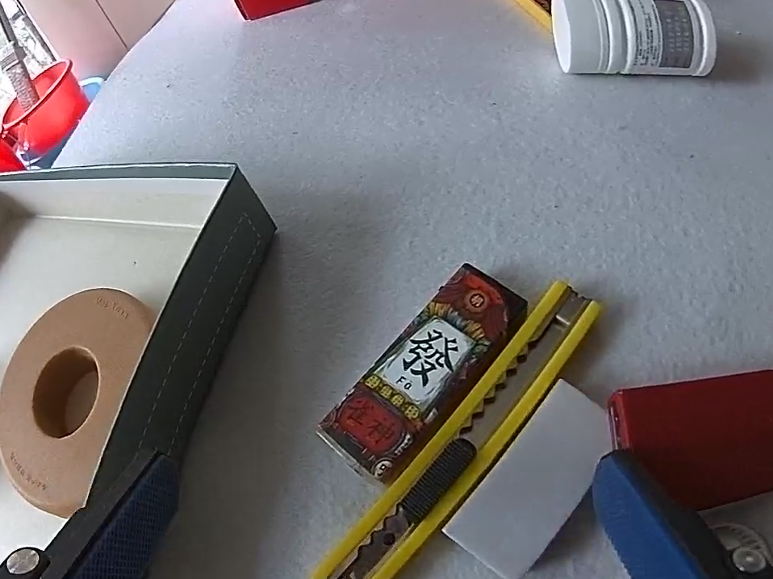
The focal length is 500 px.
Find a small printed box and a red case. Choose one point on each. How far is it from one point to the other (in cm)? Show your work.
Small printed box: pixel (444, 350), depth ≈ 13.6 cm
Red case: pixel (727, 438), depth ≈ 10.1 cm
Gap across the image ≈ 7.4 cm
Depth gap = 13.6 − 10.1 = 3.5 cm
Distance = √(gap across the image² + depth gap²) = √(7.4² + 3.5²) = 8.2 cm
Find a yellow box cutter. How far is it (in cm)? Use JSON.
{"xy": [467, 445], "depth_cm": 12.4}
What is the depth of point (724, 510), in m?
0.105
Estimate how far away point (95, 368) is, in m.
0.160
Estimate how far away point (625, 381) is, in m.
0.130
